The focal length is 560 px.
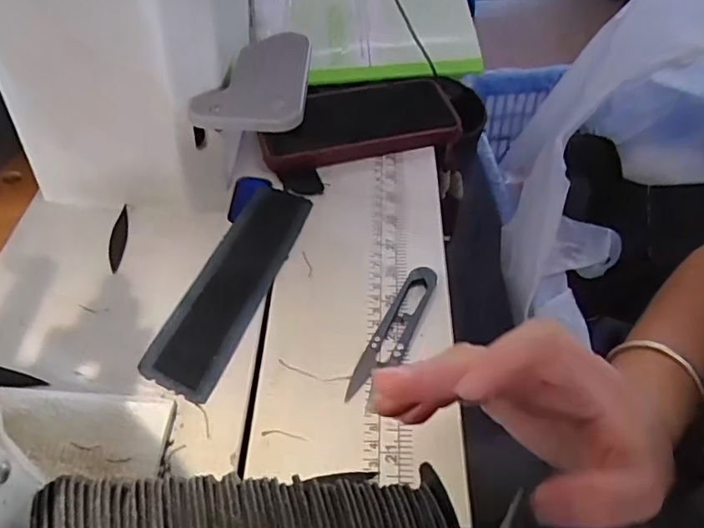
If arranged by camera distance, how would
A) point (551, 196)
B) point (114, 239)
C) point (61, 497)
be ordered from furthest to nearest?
point (551, 196), point (114, 239), point (61, 497)

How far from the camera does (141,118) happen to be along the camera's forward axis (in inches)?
13.99

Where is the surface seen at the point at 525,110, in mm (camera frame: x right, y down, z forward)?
(273, -242, 881)

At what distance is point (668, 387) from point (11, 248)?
40.2 centimetres

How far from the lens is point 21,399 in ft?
0.986

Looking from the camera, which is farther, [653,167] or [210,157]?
[653,167]

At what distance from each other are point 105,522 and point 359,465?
0.146 m

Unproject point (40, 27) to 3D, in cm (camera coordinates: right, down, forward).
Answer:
(-17.2, -13.1, 31.3)

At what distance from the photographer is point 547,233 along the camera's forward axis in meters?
0.582

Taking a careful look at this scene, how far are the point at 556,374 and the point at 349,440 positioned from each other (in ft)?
0.438

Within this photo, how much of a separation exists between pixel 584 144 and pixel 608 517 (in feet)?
2.171

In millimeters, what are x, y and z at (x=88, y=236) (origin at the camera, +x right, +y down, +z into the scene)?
(-181, -19, 388)

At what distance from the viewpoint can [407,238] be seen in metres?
0.399

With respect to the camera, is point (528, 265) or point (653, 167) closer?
point (528, 265)

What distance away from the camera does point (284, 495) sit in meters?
0.182

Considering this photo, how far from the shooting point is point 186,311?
1.168 feet

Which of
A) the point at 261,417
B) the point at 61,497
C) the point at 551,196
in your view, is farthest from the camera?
the point at 551,196

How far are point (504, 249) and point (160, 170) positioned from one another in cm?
38.1

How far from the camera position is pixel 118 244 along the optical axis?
386mm

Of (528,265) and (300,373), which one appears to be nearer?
(300,373)

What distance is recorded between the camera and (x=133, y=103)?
34.6cm

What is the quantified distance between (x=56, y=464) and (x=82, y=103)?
0.210 m

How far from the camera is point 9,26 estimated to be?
0.315m
